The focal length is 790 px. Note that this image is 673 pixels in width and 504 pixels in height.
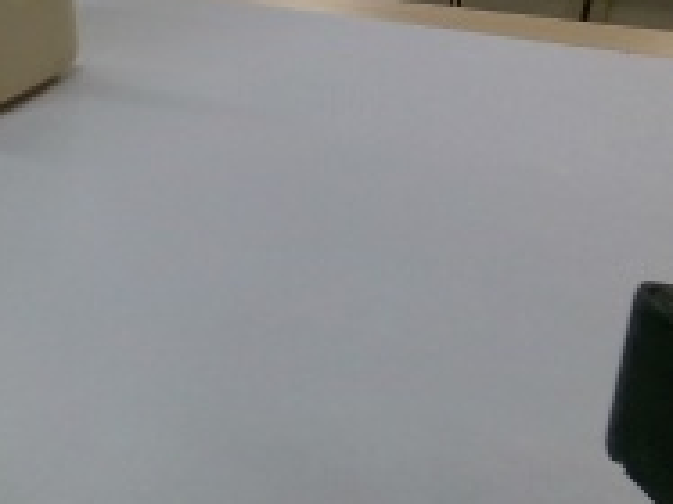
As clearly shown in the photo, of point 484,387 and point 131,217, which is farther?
point 131,217

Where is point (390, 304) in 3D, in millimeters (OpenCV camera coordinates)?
(15, 16, 248)

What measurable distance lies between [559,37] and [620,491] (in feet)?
1.117

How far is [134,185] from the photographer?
0.987ft

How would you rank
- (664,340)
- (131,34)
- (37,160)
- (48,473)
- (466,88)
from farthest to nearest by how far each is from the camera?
(131,34)
(466,88)
(37,160)
(48,473)
(664,340)

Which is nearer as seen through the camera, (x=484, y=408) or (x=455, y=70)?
(x=484, y=408)

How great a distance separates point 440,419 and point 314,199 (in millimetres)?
112

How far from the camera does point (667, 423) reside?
9.0 cm

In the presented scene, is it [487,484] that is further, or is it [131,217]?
[131,217]

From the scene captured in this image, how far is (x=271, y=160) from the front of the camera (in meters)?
0.320

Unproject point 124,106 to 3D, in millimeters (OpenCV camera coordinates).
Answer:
(-101, -70, 361)

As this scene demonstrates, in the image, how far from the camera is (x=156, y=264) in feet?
0.848

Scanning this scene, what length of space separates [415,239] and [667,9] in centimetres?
135.1

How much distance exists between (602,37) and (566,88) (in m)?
0.115

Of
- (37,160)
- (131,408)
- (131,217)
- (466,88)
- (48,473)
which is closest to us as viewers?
(48,473)

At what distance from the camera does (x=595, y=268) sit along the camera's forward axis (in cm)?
26.9

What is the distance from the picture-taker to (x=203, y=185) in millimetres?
303

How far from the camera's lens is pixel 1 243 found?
0.265 metres

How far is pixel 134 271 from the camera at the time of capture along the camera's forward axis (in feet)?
0.833

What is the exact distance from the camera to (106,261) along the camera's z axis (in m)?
0.258

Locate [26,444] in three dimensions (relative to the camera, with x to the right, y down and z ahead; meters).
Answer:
(-0.080, 0.050, 0.191)

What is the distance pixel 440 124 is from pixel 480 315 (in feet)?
0.414
